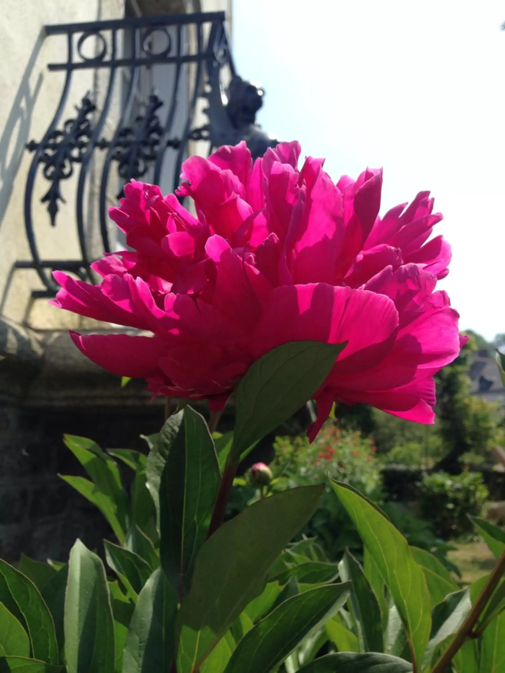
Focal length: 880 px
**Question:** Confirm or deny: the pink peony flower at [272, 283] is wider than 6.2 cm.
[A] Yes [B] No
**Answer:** [A]

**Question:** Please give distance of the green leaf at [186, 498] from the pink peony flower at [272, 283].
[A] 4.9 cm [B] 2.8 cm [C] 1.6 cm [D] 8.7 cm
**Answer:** [D]

